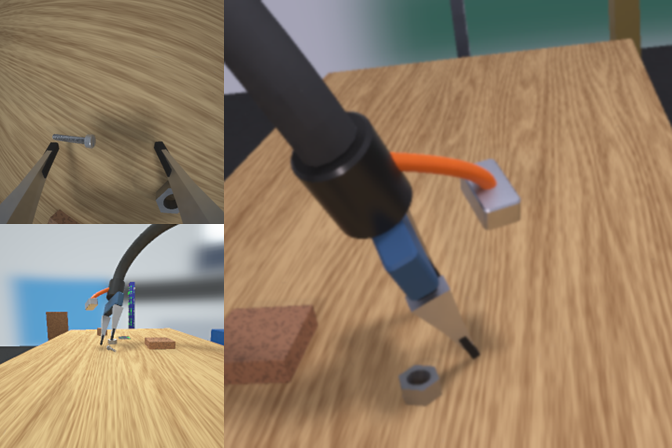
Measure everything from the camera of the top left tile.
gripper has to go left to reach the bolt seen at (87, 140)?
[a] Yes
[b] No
[a] Yes
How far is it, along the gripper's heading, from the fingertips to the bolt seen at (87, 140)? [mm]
14 millimetres
